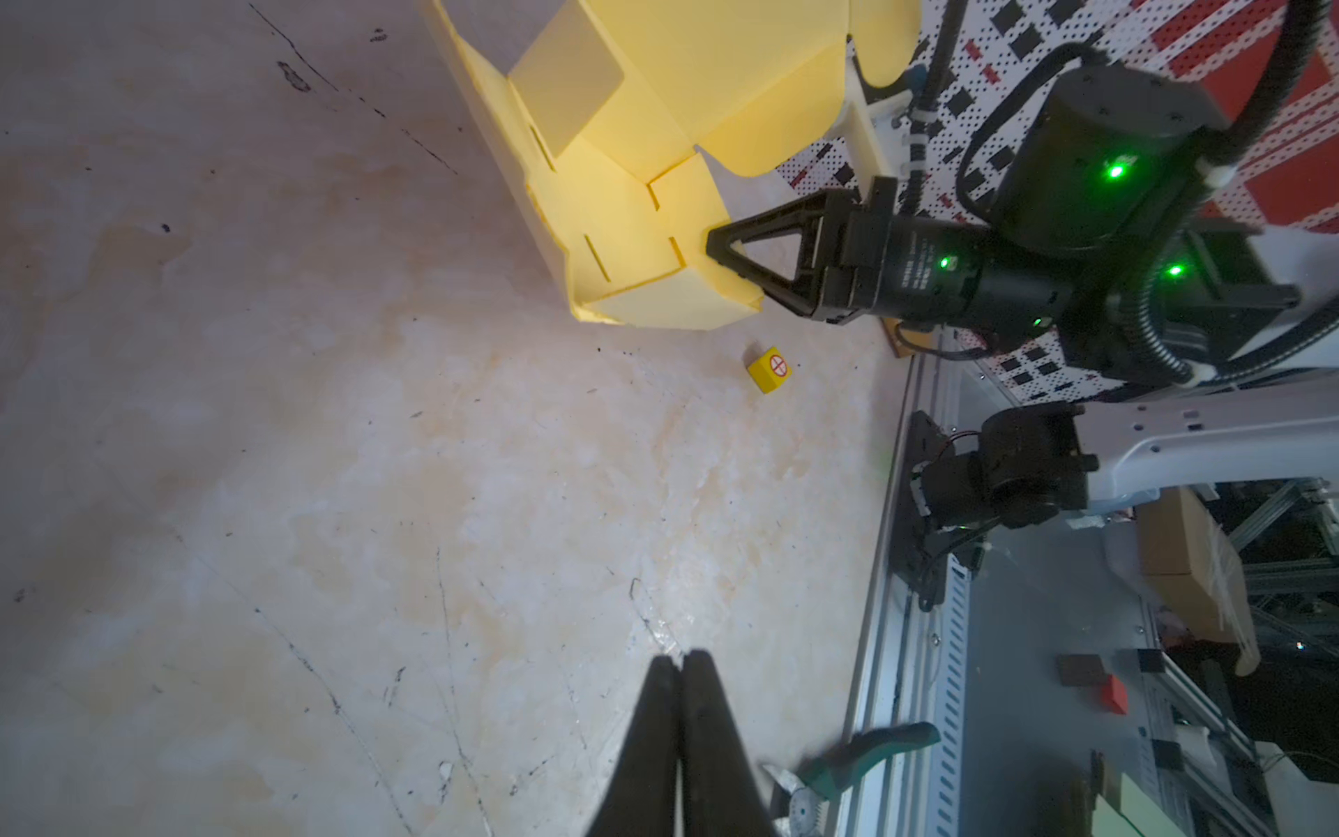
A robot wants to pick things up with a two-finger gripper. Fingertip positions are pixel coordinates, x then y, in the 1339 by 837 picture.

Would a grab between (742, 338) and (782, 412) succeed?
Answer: Yes

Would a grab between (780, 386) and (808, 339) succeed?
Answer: No

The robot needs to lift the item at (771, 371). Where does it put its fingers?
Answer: [[748, 350], [782, 395]]

